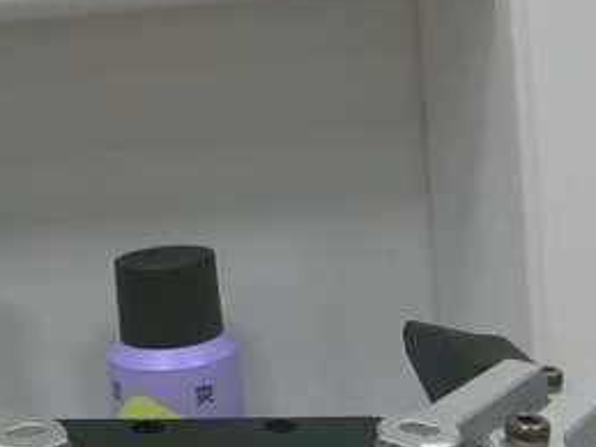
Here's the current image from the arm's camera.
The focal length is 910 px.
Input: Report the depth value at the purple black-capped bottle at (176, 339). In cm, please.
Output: Around 29.0 cm.
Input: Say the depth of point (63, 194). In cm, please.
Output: Around 34.4 cm.
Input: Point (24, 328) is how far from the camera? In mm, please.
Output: Around 351 mm.
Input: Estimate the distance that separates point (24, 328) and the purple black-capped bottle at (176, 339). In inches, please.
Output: Around 3.6 in.
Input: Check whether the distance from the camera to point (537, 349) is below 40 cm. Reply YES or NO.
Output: YES.
